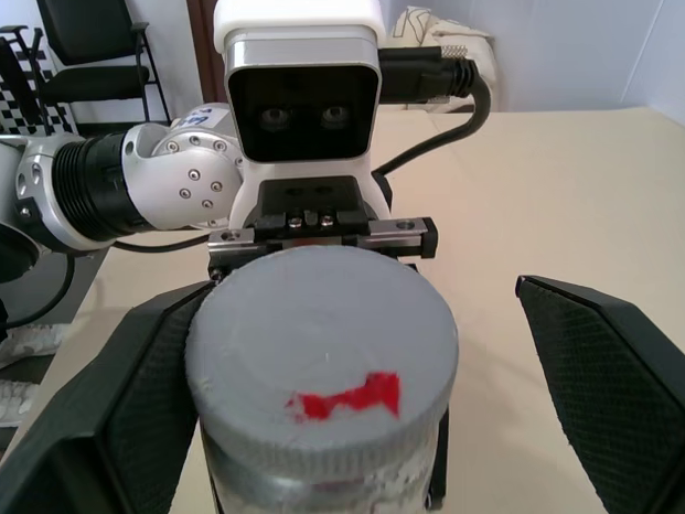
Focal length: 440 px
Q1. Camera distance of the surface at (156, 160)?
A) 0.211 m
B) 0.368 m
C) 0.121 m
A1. A) 0.211 m

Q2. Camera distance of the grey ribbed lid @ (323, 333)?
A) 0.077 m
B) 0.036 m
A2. A) 0.077 m

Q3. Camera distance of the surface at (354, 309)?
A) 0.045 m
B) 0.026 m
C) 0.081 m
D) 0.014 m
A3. C) 0.081 m

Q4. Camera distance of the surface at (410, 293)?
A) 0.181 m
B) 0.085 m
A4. B) 0.085 m

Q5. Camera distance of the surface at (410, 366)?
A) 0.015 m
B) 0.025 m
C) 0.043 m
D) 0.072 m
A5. D) 0.072 m

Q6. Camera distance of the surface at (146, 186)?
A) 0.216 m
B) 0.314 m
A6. A) 0.216 m

